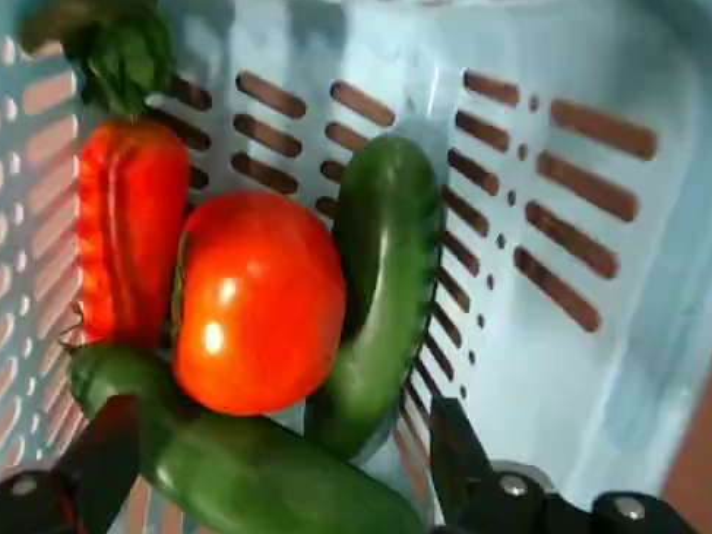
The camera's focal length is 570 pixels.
What distance separates the basket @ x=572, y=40 from the camera? Give it in mm. -> Approx. 160 mm.
In the wrist cam, what up/down offset separates the end effector's pointing axis from the tomato @ x=263, y=288? Give it in mm. -> Up by 21 mm.
Whether the basket is to the gripper's right. Return a boolean. -> True
Is the tomato @ x=263, y=288 leftward or rightward of the gripper? -> Left.
Report the distance the tomato @ x=263, y=288 lies ahead of the fingertips along the gripper's heading. Give it in mm. -> Approx. 48 mm.
